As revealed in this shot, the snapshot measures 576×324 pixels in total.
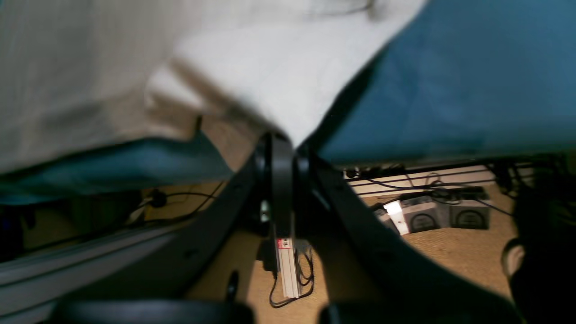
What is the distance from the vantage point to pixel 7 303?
248 mm

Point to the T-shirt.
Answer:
[288, 76]

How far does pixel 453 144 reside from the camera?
147 millimetres

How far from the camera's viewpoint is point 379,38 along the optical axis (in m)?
0.15

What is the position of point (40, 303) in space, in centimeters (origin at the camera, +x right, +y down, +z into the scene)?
(-27.2, 15.4, 26.4)

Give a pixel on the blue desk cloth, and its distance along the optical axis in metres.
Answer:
[450,81], 0.145 metres

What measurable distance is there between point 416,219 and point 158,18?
33.11 inches

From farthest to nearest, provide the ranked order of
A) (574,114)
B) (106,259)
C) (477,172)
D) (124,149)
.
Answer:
(477,172)
(106,259)
(124,149)
(574,114)

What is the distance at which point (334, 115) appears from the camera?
169 mm

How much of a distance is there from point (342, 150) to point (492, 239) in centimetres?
85.8

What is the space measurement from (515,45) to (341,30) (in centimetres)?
9.6

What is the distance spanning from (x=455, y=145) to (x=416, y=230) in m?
0.76

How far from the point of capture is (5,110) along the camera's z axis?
294 mm

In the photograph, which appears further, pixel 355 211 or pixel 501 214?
pixel 501 214

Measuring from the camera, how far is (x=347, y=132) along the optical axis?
0.17m

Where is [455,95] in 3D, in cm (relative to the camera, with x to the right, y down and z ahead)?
(9.8, -4.0, 14.5)

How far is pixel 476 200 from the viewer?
73.4 centimetres

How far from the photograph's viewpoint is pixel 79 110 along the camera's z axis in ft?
0.80

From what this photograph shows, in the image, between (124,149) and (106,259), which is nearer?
(124,149)
